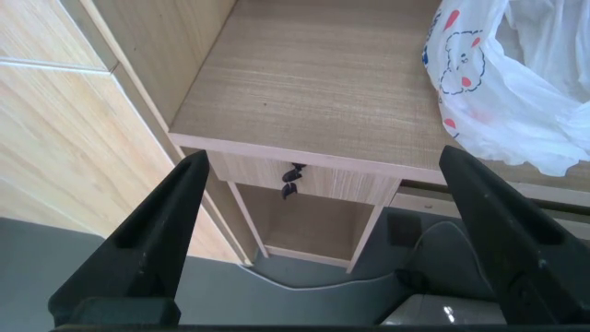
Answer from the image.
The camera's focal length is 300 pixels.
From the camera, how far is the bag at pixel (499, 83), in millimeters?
284

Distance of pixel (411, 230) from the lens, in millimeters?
1056

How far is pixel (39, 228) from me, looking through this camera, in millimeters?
1153

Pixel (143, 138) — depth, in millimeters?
397

